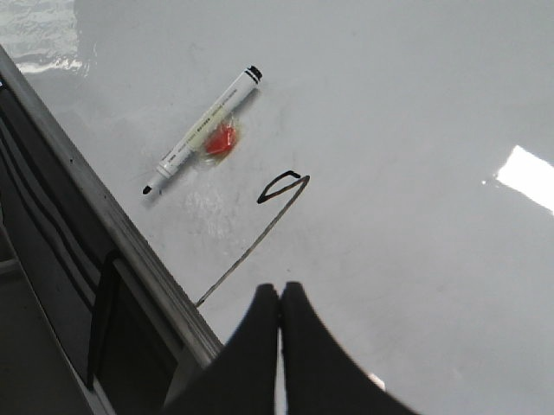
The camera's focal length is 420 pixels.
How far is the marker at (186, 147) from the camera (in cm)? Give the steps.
Actual size ~ 14.5 cm
Edge pixels: (144, 194), (257, 69)
Size in pixels = sqrt((257 - 144)**2 + (194 - 69)**2) = 169 px
Depth = focal length * actual size / size in pixels = 420 * 14.5 / 169 = 36.0 cm
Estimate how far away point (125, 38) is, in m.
0.460
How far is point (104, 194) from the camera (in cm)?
38.8
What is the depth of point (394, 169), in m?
0.308
